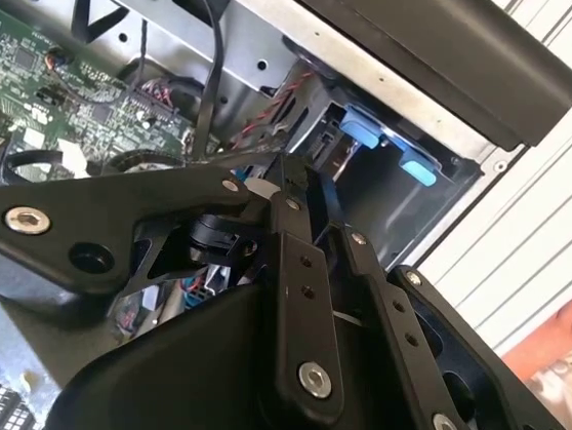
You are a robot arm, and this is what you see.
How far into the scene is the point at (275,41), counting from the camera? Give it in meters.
0.200 m
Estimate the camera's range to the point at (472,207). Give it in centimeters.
17.1 cm
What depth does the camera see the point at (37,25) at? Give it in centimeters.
27.3 cm
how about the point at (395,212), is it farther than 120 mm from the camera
yes
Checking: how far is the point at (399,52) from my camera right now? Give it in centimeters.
13.8 cm
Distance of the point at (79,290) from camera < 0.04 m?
no
